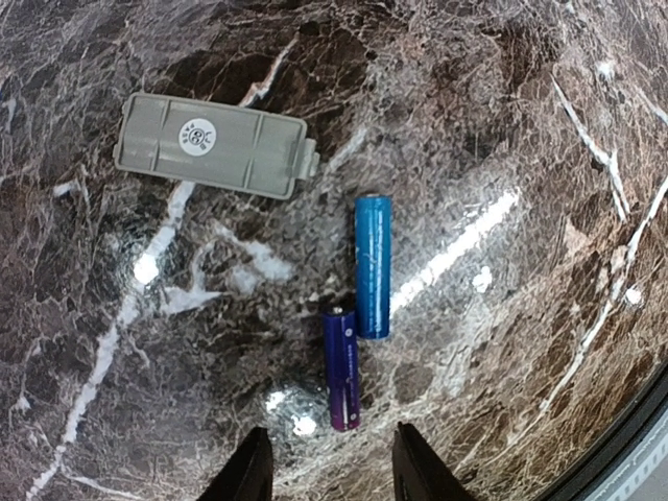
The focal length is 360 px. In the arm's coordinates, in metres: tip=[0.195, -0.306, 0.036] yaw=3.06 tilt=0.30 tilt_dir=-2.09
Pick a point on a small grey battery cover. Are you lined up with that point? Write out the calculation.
Small grey battery cover: at (237, 148)
Spot straight below the gripper: (326, 410)
Offset right in the picture: about -0.024 m
Offset up in the picture: about 0.082 m
Picture right, in the arm's axes = (cos(yaw), sin(yaw)) = (cos(3.06), sin(3.06)) = (-0.997, 0.082)
Picture up, in the arm's axes = (-sin(yaw), cos(yaw)) = (-0.082, -0.997)
Move = offset right * picture right + offset up * picture up = -0.024 * (-0.997, 0.082) + 0.082 * (-0.082, -0.997) = (0.017, -0.084) m
Target = tip + move = (0.195, -0.306) + (0.017, -0.084) = (0.212, -0.390) m
Distance to move = sqrt(0.017^2 + (-0.084)^2) = 0.086 m
Lined up (within 0.02 m)? 0.086 >= 0.02, so no
